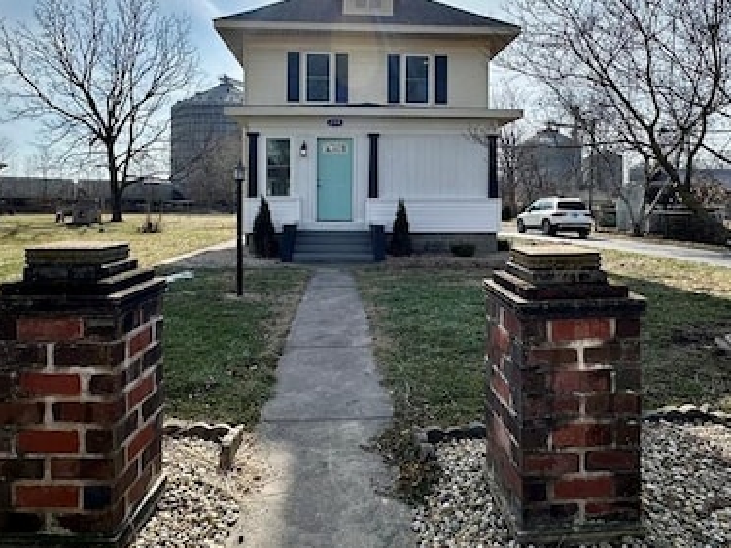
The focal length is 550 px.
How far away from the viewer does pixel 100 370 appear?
1812 millimetres

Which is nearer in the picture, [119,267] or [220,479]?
[119,267]

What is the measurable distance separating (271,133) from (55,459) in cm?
1094

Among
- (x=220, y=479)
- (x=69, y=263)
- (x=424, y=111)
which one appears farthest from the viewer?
(x=424, y=111)

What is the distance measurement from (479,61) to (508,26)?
103cm

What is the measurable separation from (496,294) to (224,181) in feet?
122

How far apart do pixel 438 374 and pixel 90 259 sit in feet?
9.32

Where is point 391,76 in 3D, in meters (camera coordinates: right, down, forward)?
(0.62, -4.79, 12.63)

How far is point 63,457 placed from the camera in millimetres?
1873

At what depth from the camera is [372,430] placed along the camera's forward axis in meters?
3.21

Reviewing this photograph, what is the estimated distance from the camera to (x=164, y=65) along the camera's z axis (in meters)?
25.4

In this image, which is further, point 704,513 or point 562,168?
point 562,168

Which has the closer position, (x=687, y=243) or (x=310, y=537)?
(x=310, y=537)

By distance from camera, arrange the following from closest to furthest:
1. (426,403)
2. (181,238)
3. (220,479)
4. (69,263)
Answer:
1. (69,263)
2. (220,479)
3. (426,403)
4. (181,238)

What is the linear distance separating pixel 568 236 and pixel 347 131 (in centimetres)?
1073

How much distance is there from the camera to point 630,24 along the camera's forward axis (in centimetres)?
505

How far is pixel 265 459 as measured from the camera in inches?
112

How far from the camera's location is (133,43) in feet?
81.6

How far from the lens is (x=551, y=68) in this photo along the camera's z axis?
18.3ft

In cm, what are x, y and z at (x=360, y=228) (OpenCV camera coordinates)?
(-12, -112, 1254)

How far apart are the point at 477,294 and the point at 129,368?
20.1 feet

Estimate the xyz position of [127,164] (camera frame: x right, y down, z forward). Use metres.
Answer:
(-11.49, -5.39, 25.71)

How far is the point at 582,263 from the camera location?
1948 millimetres
